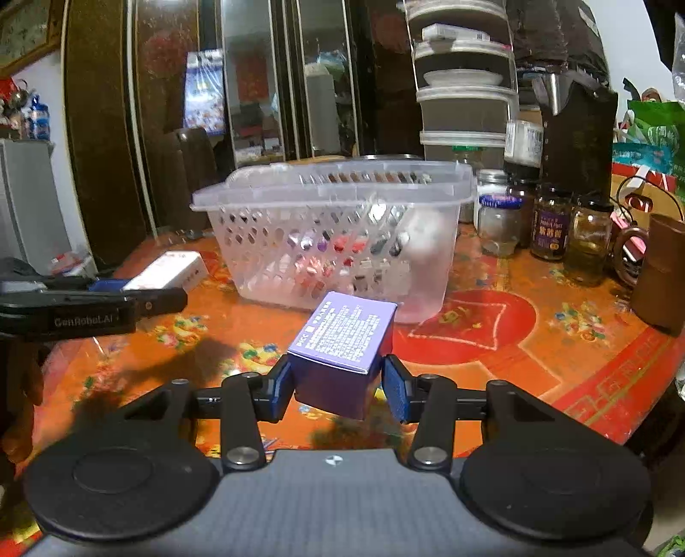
**Question:** Are the camera and the point at 469,343 separated by more than 22 inches?
**Answer:** No

**Question:** Please report the distance between the lens and the point at 350,100. Tell me briefly.
**Answer:** The camera is 46.9 inches from the point at 350,100.

**Question:** How far off is the point at 324,351 from whoever took this picture? Tell me briefly.
**Answer:** The point at 324,351 sits about 4.8 inches away.

